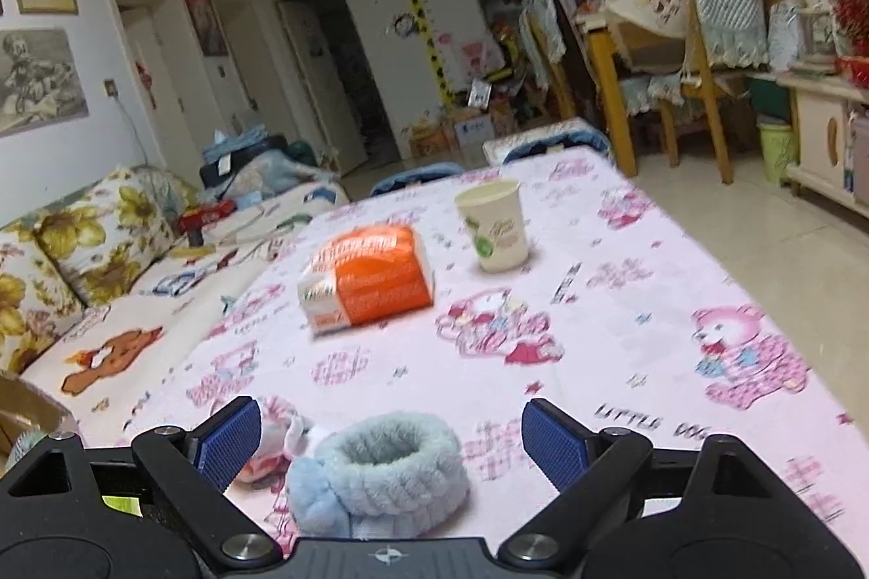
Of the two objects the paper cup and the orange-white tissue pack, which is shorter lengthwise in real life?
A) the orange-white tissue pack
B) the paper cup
B
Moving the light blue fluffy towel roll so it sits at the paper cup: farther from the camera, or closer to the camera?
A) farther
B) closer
A
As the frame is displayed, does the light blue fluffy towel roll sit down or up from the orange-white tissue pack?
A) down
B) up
A
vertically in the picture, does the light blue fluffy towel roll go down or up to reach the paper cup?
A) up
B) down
A
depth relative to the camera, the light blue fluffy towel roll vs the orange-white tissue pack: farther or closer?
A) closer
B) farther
A
